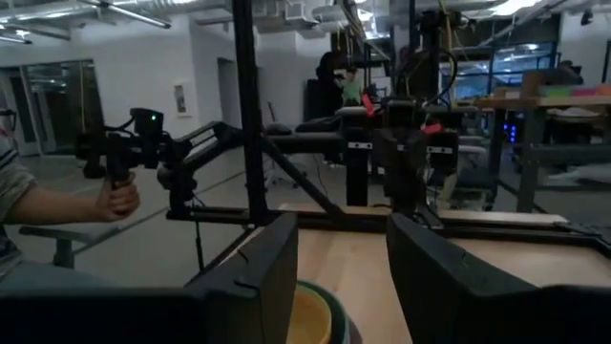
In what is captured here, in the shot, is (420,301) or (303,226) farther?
(303,226)

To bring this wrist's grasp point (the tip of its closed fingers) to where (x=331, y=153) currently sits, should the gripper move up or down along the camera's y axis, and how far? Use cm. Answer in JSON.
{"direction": "up", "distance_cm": 8.9}

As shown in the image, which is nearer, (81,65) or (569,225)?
(569,225)

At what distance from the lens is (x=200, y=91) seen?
4.865 meters

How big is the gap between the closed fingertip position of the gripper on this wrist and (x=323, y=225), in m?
0.670

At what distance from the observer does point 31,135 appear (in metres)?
4.854

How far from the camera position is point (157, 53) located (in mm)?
4747

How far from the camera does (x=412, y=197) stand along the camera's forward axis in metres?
0.708

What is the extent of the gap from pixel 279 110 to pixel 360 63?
1.458 m

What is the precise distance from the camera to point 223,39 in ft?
16.904

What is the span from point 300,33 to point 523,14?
3.439 m

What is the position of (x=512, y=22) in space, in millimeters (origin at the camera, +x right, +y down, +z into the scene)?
(3162, -2331, 4752)

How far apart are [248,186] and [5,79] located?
612.0 centimetres

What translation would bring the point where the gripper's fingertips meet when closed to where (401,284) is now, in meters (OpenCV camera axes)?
(0.017, 0.014, -0.019)

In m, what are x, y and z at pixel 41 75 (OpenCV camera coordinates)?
(-4.139, -1.530, 4.785)

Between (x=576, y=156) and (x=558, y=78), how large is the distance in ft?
1.744

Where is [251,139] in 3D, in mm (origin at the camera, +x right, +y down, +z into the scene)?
(-132, -81, 733)

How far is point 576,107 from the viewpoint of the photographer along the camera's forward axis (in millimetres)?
2113

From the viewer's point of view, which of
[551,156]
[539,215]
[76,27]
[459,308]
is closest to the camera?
[459,308]

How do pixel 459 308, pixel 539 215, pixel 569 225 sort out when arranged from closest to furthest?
1. pixel 459 308
2. pixel 569 225
3. pixel 539 215

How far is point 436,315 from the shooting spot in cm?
7.0

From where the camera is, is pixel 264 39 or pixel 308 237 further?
pixel 264 39

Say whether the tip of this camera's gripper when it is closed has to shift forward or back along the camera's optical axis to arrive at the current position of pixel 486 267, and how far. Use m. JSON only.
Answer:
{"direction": "back", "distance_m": 0.042}

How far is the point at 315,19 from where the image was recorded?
14.659 feet

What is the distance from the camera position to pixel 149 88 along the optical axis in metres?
4.829

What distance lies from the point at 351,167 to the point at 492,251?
0.512 metres

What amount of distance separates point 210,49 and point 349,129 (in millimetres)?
4709
